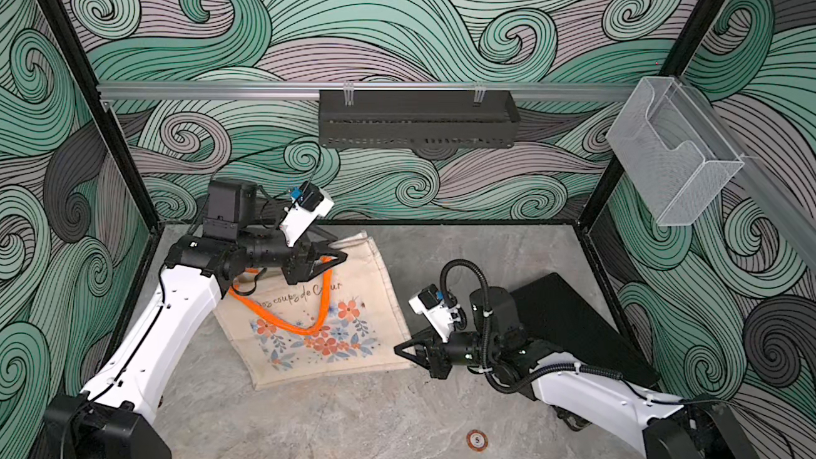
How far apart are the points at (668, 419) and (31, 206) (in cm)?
99.0
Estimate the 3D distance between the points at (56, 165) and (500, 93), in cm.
90.1
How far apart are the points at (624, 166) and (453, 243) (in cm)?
41.9
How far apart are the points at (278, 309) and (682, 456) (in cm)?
60.3
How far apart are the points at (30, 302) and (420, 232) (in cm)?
87.3
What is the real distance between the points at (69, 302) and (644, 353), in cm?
125.0
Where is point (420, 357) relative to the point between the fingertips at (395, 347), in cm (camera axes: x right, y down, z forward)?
4.2, 1.2, -2.5
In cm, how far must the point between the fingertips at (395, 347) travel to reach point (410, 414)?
16.7
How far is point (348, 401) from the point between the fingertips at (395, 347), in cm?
17.8
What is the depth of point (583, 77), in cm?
97.0
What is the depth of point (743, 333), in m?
0.795
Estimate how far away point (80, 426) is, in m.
0.457
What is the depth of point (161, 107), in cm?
102.4
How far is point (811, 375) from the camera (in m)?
0.675
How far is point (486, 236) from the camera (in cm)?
121.6
